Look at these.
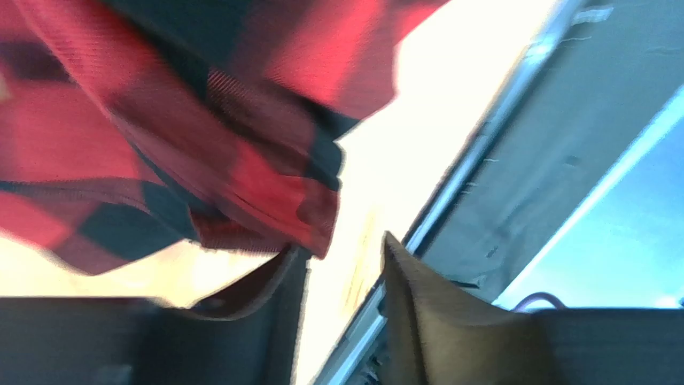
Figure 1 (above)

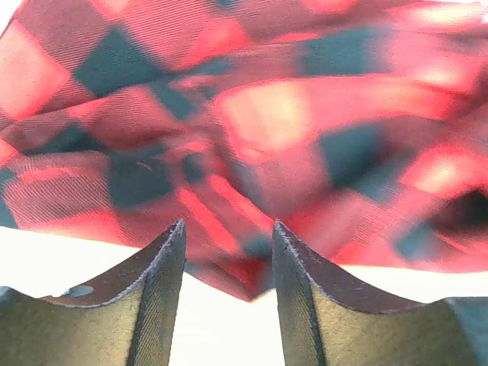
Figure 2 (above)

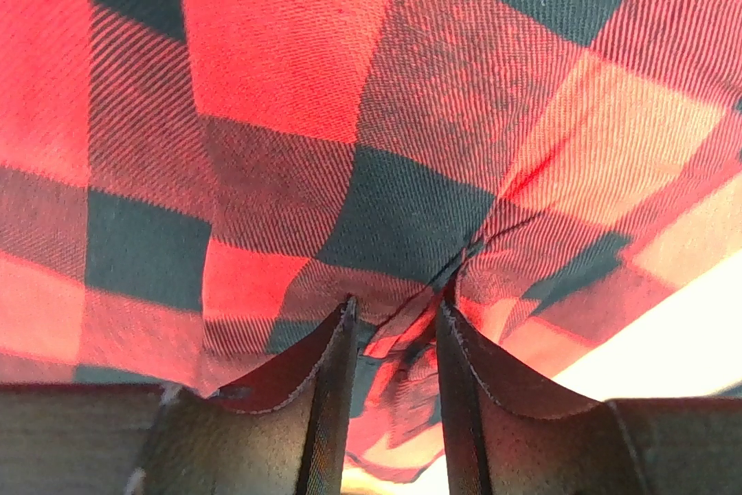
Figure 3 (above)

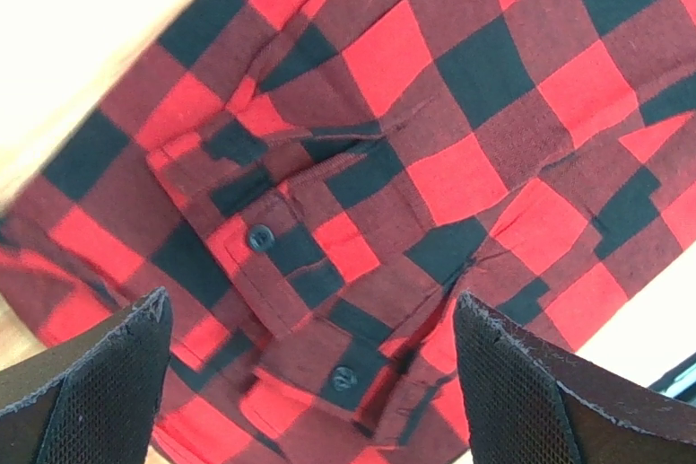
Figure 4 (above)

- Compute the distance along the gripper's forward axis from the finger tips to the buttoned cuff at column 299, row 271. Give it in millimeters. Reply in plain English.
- 86 mm or so.
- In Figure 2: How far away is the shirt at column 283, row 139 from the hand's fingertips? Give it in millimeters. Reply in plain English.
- Around 63 mm to the shirt at column 283, row 139.
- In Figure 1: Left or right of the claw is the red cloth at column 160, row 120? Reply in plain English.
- Pretty sure it's left.
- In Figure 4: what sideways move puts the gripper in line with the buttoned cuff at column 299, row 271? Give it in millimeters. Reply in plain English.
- Just about 7 mm to the left.
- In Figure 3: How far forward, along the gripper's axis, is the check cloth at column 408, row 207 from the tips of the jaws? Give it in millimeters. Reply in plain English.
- 10 mm along the approach axis.
